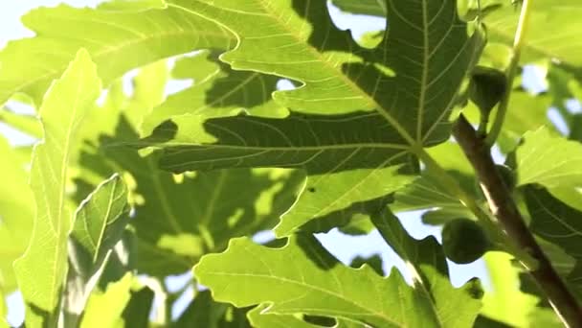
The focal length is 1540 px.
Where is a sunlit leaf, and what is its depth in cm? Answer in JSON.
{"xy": [548, 160], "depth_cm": 96.4}
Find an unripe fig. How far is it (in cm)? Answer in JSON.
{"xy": [486, 88], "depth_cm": 93.5}
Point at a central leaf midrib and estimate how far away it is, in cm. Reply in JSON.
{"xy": [290, 148], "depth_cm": 89.7}
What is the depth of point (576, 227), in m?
0.965
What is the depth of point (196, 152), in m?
0.882
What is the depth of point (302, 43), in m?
0.849
